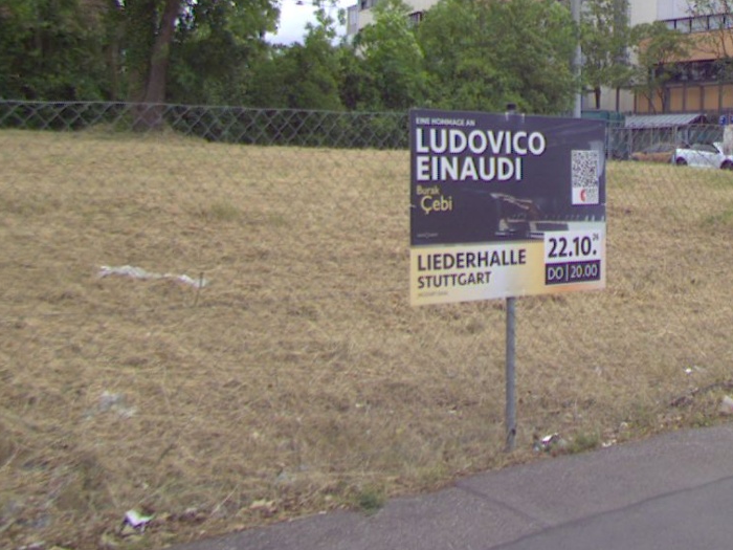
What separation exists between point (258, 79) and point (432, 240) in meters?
22.9

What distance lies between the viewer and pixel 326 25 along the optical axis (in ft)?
100.0

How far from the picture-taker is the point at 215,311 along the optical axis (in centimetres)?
677

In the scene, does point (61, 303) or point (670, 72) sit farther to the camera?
point (670, 72)

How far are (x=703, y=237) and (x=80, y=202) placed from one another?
5897 millimetres

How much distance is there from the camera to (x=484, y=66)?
31.3m

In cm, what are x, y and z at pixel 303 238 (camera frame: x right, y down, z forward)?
(-50, -30, 866)

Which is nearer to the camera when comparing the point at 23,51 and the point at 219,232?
the point at 219,232

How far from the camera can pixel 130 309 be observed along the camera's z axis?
21.3 feet

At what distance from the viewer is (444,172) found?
15.2 ft

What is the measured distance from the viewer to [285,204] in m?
9.50

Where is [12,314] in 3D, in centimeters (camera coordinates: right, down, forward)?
(-184, 18, 588)

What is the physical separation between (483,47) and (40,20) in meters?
14.0

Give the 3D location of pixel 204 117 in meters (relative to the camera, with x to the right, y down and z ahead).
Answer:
(-3.86, -3.68, 25.81)

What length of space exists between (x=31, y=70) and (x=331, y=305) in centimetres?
1945

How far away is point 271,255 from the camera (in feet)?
26.6

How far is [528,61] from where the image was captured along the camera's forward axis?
31.7 m

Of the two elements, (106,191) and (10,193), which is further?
(106,191)

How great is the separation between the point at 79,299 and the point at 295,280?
5.27 feet

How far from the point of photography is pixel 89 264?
282 inches

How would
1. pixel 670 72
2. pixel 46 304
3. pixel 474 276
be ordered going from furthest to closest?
pixel 670 72
pixel 46 304
pixel 474 276

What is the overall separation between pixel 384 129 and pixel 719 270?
67.5 ft

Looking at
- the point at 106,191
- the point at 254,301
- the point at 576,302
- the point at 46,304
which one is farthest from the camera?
the point at 106,191
